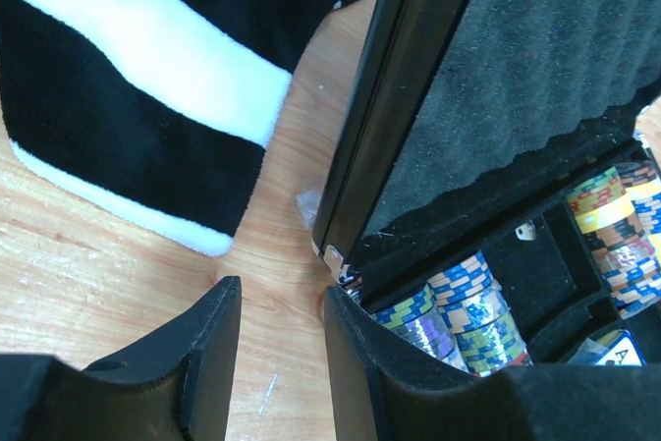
Would lining up on the case at column 425, row 417 mean heading right? Reply YES or NO.
Answer:
YES
How far is the case at column 425, row 417 from me, looking through this camera? Measure in mm. Digits only.
Answer:
47
